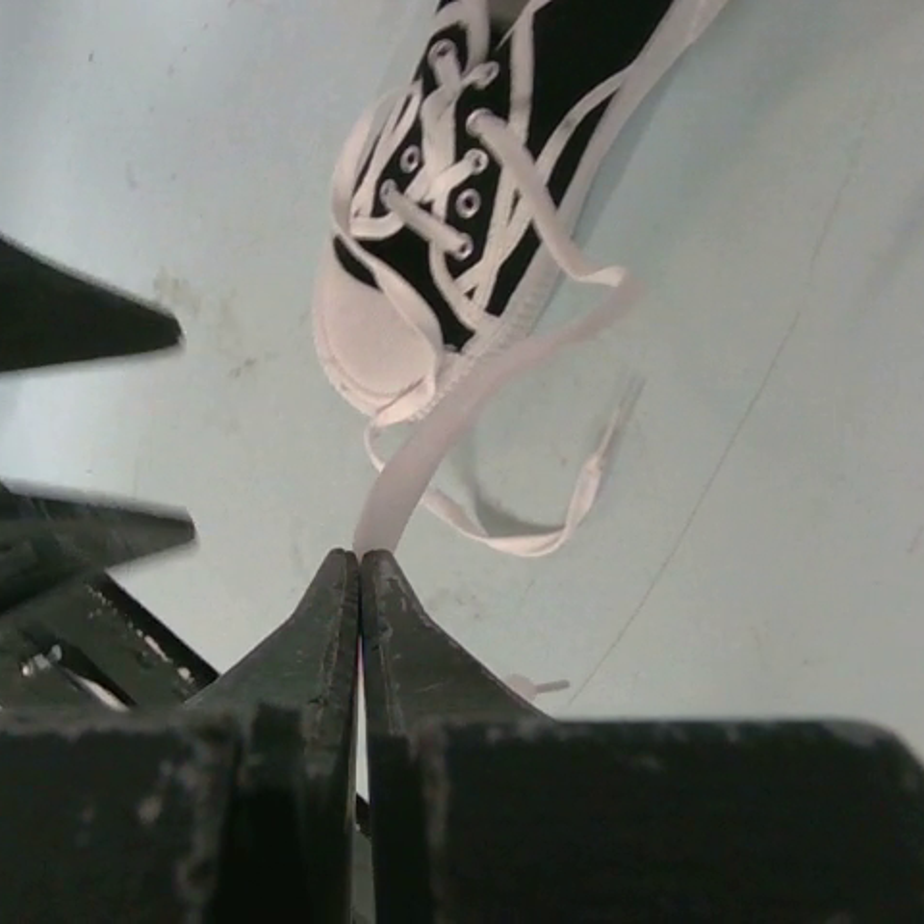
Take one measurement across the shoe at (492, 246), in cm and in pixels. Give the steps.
Real span ≈ 12.0 cm
Edges: (334, 209), (628, 279)
Span in pixels = √((628 - 334)² + (279 - 209)²) = 302 px
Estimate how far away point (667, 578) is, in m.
0.324
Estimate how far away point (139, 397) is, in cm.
45.6
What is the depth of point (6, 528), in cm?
17.9
